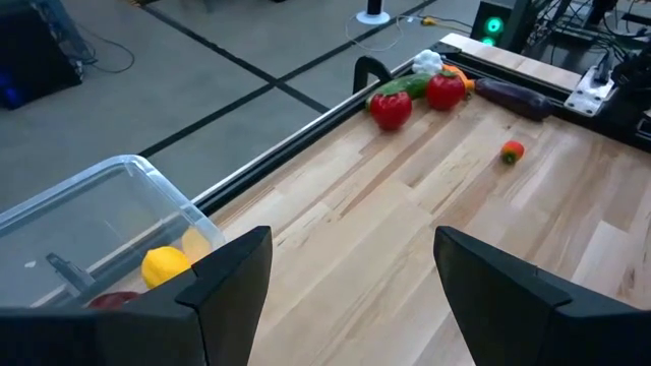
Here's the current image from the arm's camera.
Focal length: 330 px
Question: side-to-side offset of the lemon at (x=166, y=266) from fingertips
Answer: I'd say 19.0 cm left.

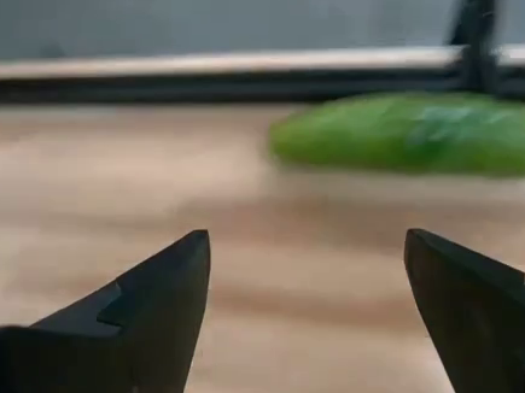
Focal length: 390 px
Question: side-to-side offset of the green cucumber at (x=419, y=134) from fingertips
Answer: I'd say 6.4 cm right.

